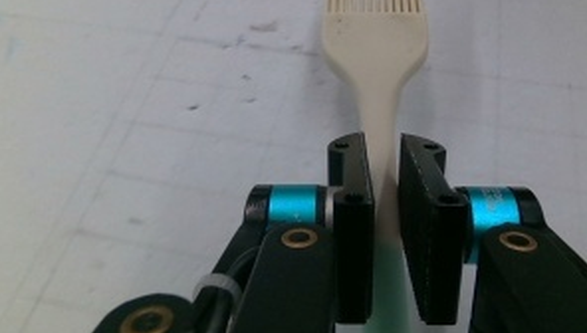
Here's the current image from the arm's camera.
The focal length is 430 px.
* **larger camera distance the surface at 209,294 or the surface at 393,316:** The surface at 393,316
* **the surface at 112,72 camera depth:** 164 mm
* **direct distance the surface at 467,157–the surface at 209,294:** 95 mm
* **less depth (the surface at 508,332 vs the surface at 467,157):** The surface at 508,332
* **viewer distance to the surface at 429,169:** 82 mm
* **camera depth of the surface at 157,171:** 140 mm
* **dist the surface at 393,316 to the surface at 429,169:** 30 mm
